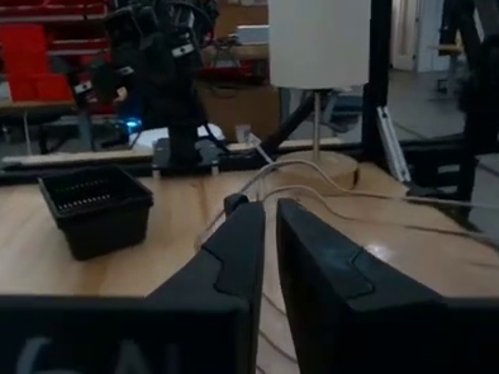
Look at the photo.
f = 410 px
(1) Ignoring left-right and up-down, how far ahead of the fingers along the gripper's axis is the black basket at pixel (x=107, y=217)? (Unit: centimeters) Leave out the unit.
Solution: 33.0
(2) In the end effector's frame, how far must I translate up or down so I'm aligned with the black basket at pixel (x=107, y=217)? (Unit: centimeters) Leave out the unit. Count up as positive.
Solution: -18.5
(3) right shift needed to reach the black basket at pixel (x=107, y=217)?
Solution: Nope
